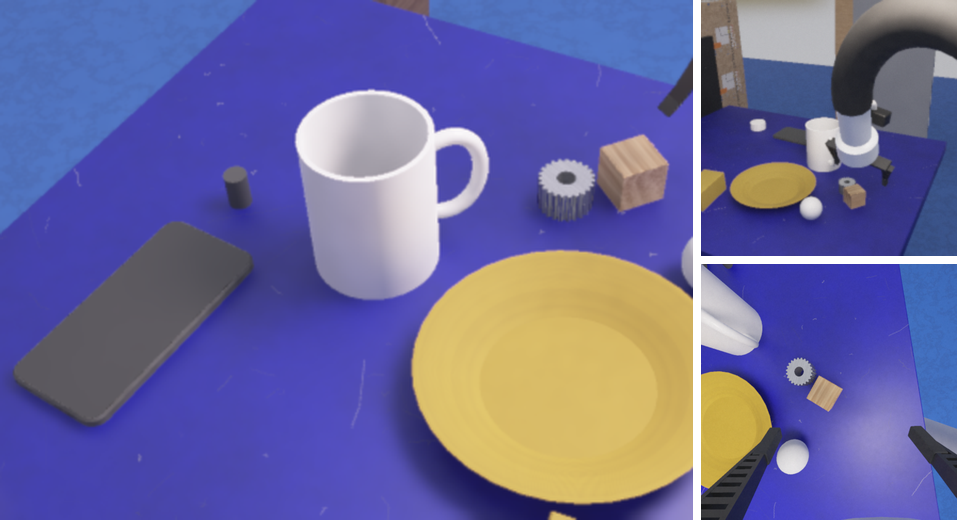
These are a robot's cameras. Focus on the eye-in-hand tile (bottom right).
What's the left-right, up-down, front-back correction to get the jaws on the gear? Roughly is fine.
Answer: left 2 inches, up 1 inch and forward 4 inches
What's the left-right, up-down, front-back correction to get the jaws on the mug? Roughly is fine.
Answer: left 5 inches, up 3 inches and forward 4 inches
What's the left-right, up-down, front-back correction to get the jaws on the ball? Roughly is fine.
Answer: left 2 inches, down 3 inches and forward 1 inch
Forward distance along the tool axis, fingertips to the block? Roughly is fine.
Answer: approx. 3 inches
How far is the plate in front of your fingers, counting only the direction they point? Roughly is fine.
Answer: approx. 4 inches
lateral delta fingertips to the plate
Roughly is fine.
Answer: left 7 inches
